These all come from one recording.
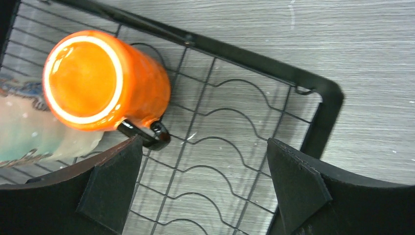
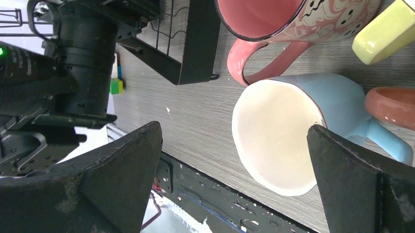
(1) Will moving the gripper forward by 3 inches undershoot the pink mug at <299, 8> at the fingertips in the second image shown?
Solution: no
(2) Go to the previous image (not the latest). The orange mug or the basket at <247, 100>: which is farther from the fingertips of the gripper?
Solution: the basket
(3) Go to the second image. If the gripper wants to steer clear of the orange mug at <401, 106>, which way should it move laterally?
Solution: left
